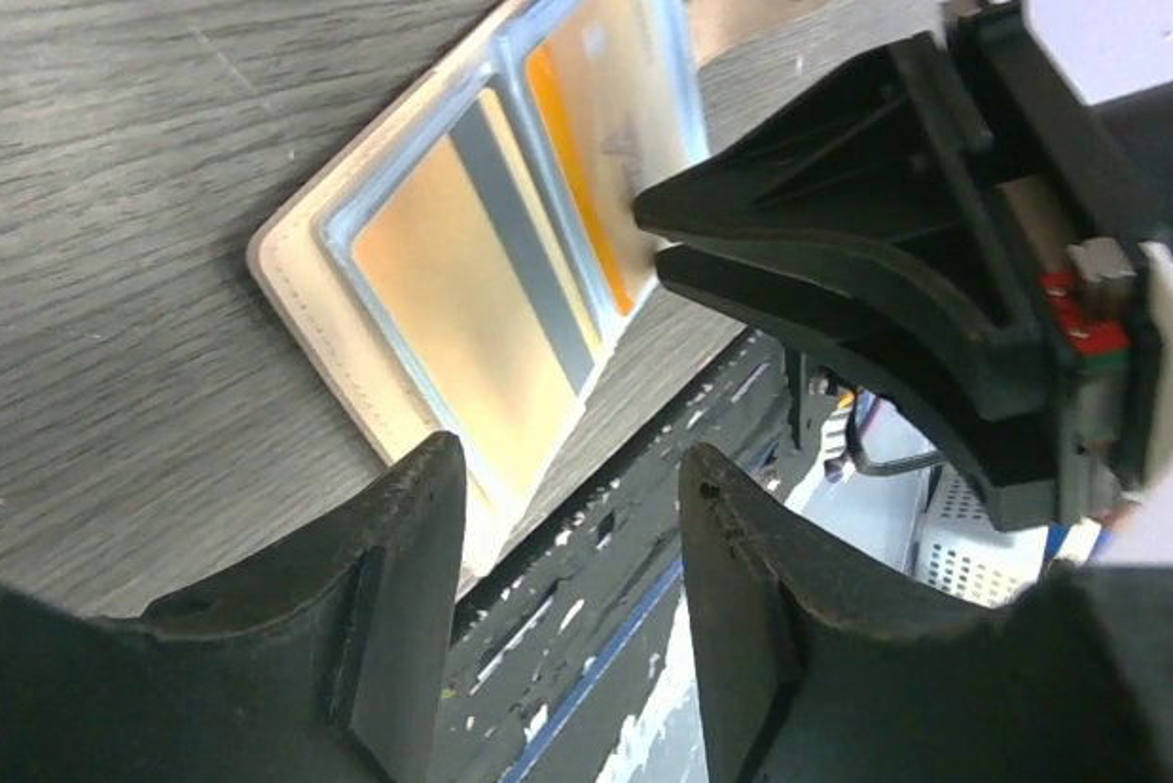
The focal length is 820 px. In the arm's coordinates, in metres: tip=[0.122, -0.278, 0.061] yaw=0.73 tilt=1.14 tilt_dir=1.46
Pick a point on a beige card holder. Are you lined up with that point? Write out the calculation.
Beige card holder: at (455, 277)
Where the gripper would land if lowered straight down: (404, 417)
Error right in the image ≈ 0.013 m
Error up in the image ≈ 0.028 m
Image right, in the arm's axes = (cos(yaw), sin(yaw)) = (cos(0.73), sin(0.73)) = (0.745, 0.667)
Image up, in the arm's axes = (-sin(yaw), cos(yaw)) = (-0.667, 0.745)
Move = error right × image right + error up × image up = 0.013 × (0.745, 0.667) + 0.028 × (-0.667, 0.745) = (-0.009, 0.030) m
Target = tip + move = (0.122, -0.278) + (-0.009, 0.030) = (0.113, -0.248) m
Distance to move = √((-0.009)² + 0.030²) = 0.031 m
Lined up (within 0.02 m)? 0.031 ≥ 0.02, so no
